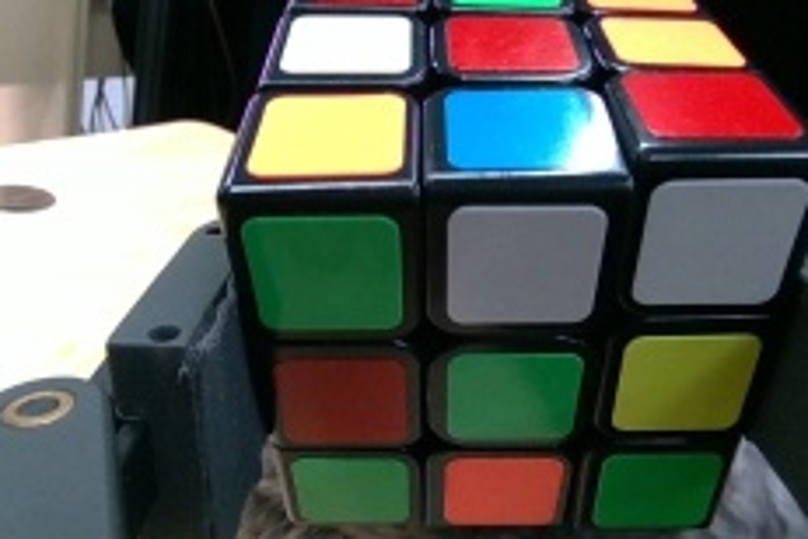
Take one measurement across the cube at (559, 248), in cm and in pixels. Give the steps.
True size ≈ 5.9 cm
Edges: (227, 235), (800, 259)
Size in pixels = √((800 − 227)² + (259 − 235)²) = 574 px
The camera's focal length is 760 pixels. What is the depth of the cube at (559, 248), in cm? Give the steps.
Distance = focal length × true size / size in pixels = 760 × 5.9 / 574 = 7.8 cm
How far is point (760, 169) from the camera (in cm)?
7.3
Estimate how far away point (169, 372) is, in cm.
7.1
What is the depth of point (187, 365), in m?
0.071
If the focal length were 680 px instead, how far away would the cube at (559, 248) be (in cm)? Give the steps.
Distance = focal length × true size / size in pixels = 680 × 5.9 / 574 = 7.0 cm
